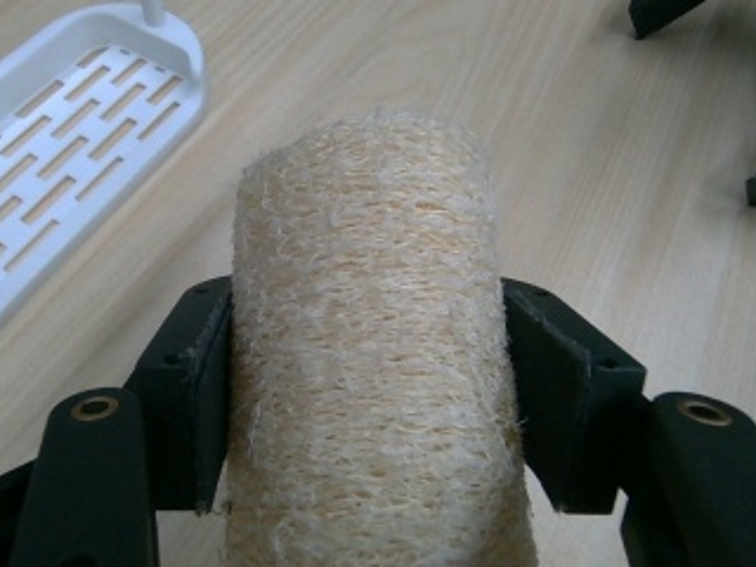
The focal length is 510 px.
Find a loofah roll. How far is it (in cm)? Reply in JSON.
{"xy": [376, 464], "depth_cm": 5.6}
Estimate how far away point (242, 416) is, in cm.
6.7
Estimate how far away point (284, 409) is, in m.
0.061
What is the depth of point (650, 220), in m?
0.184
